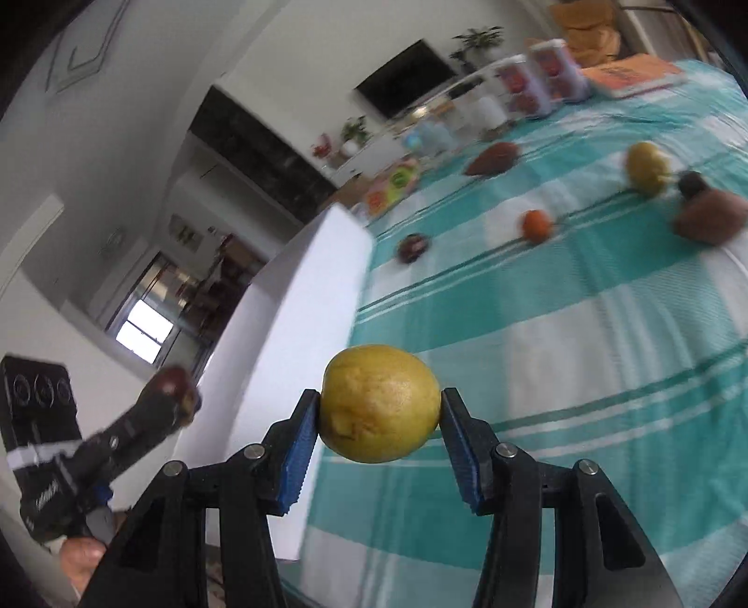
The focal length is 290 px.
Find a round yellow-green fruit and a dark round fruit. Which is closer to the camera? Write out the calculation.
Round yellow-green fruit: pixel (380, 401), depth ≈ 10.3 cm
Dark round fruit: pixel (414, 245), depth ≈ 35.3 cm
Depths: 10.3 < 35.3
Closer to the camera: round yellow-green fruit
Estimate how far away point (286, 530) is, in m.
0.21
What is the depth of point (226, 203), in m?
3.69
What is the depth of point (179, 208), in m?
3.48
